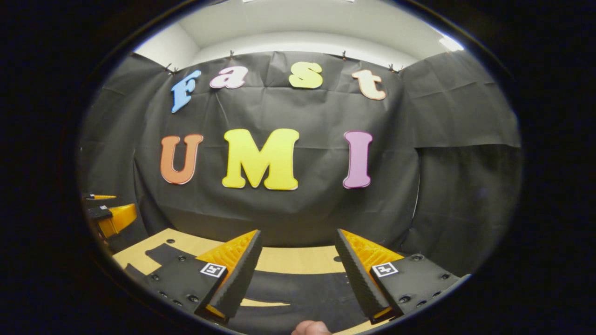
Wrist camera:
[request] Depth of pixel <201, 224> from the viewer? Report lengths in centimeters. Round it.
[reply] It's about 62 centimeters away.
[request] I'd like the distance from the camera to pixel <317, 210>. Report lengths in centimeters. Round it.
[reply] Roughly 68 centimeters.
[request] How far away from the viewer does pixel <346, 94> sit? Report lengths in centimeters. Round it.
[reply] It's roughly 73 centimeters from the lens.
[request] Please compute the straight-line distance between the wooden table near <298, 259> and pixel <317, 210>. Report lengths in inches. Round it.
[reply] I'd say 11 inches.
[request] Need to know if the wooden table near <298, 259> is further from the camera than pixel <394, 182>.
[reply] No
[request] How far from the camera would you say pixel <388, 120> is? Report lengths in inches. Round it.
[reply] It's roughly 28 inches from the lens.
